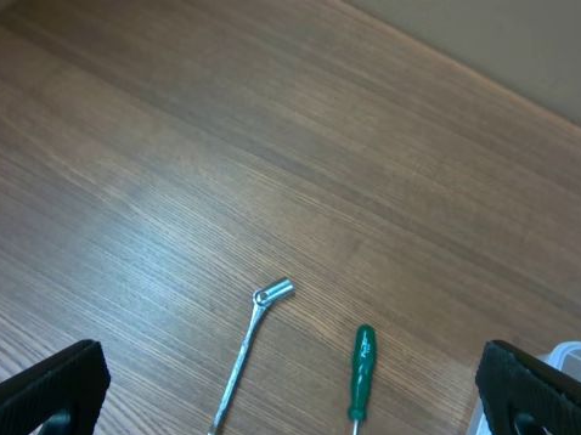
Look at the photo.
the green-handled screwdriver seen at (364, 356) camera range: 327 mm
the green-handled screwdriver seen at (364, 356) sideways correction: right 57 mm
